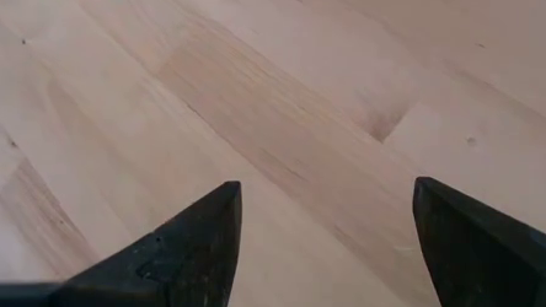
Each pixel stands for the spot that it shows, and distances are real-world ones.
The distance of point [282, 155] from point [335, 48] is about six centimetres.
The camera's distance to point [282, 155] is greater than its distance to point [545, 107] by four centimetres.
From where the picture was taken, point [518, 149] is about sixteen centimetres away.
